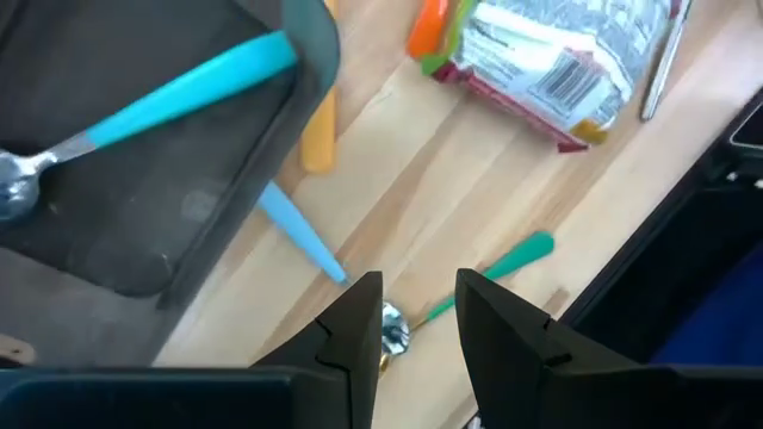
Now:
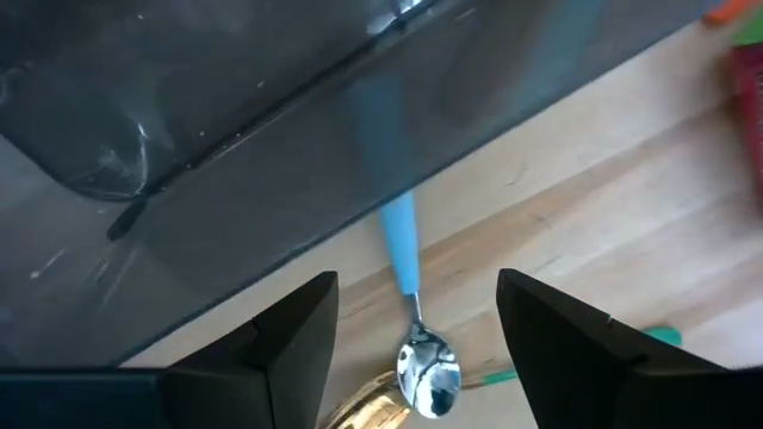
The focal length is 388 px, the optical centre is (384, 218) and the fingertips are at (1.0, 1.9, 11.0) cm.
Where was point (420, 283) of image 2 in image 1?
[345, 272]
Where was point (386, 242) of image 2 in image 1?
[309, 257]
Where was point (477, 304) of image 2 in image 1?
[394, 270]
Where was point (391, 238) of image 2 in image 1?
[311, 253]
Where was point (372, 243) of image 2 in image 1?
[301, 260]
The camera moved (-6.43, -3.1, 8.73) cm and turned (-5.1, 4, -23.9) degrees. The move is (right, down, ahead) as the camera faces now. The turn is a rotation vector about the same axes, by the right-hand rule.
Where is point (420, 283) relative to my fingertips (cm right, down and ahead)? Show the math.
Match in image 1: (345, 272)
Lens distortion: small
With the camera's turn undone = (345, 272) rotated by (5.1, -4, 23.9) degrees = (307, 212)
Parallax in x = 307 - 420 = -113 px
Pixels from centre = 307 - 384 = -77 px
Depth = (focal length * move right - pixels from centre * move ahead) / parallax = (388 * (-6.43) - (-77) * 8.73) / (-113) = (-2494.84 - (-672.21)) / (-113) = -1822.63 / (-113) = 16.1 cm
Right of the camera = (x - centre x) * depth / focal length = (420 - 384) * 16.1 / 388 = 1.5 cm
Down from the camera = (y - centre y) * depth / focal length = (283 - 218) * 16.1 / 388 = 2.7 cm
From the fingertips = (right, down, depth) - fingertips = (1.5, 2.7, 16.1) - (1.0, 1.9, 11.0) = (0.5, 0.8, 5.1) cm
Is that point where the fingertips would close? no
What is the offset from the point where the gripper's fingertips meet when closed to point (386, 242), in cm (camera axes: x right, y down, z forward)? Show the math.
Match in image 1: (309, 257)
Lens distortion: small
With the camera's turn undone = (309, 257) rotated by (5.1, -4, 23.9) degrees = (279, 184)
Parallax in x = 279 - 386 = -107 px
Pixels from centre = 279 - 384 = -105 px
Depth = (focal length * move right - pixels from centre * move ahead) / parallax = (388 * (-6.43) - (-105) * 8.73) / (-107) = (-2494.84 - (-916.65)) / (-107) = -1578.19 / (-107) = 14.7 cm
Right of the camera = (x - centre x) * depth / focal length = (386 - 384) * 14.7 / 388 = 0.1 cm
Down from the camera = (y - centre y) * depth / focal length = (242 - 218) * 14.7 / 388 = 0.9 cm
From the fingertips = (right, down, depth) - fingertips = (0.1, 0.9, 14.7) - (1.0, 1.9, 11.0) = (-0.9, -1.0, 3.7) cm
Is that point where the fingertips would close? no
